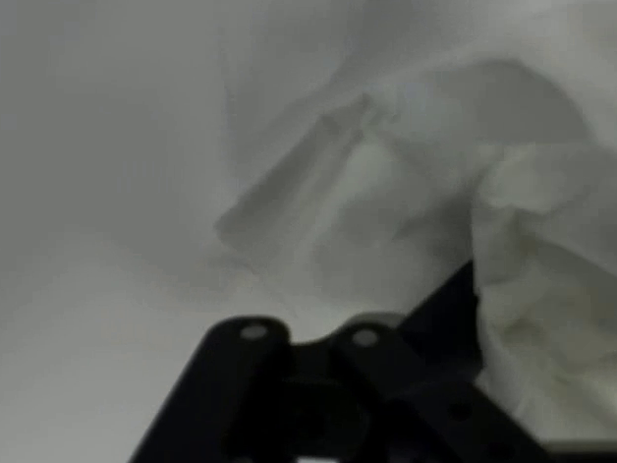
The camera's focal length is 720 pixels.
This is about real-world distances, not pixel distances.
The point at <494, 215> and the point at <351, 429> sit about 5 centimetres from each other.
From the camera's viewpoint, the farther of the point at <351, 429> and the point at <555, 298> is the point at <555, 298>.
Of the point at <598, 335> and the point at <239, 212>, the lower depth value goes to the point at <598, 335>.
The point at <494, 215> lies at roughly 14 centimetres from the camera.
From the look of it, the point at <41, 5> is 15 centimetres from the camera.
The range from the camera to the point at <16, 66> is 16 centimetres.
